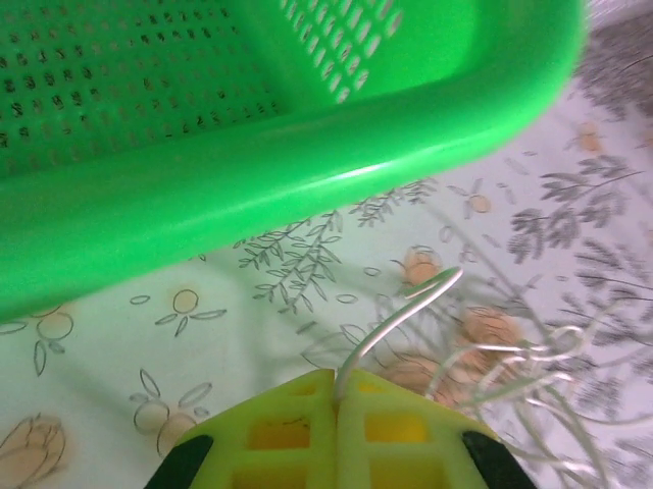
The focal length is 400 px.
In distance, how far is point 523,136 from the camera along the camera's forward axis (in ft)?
0.678

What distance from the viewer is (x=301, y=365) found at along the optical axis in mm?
136

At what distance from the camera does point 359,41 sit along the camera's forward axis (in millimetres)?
145

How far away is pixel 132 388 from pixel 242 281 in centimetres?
4.8

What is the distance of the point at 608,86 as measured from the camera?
0.793 feet

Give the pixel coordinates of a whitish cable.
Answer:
(400, 314)

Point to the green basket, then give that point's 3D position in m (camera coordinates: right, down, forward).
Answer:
(255, 173), at (-0.009, -0.009, 0.049)

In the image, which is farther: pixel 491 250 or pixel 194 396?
pixel 491 250

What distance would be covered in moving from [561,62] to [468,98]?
30 mm

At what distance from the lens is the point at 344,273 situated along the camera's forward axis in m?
0.153

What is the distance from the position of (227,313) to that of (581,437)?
0.139 metres

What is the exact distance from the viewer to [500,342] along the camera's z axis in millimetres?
156

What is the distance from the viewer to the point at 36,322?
0.123 meters

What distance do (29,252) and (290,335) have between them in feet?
0.347

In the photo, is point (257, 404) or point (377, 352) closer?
point (257, 404)

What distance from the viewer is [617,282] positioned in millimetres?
181

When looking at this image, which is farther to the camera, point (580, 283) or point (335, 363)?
point (580, 283)

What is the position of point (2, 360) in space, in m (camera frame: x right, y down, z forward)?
(-0.098, 0.034, 0.117)

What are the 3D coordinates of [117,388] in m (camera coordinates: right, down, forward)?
(-0.065, 0.044, 0.121)
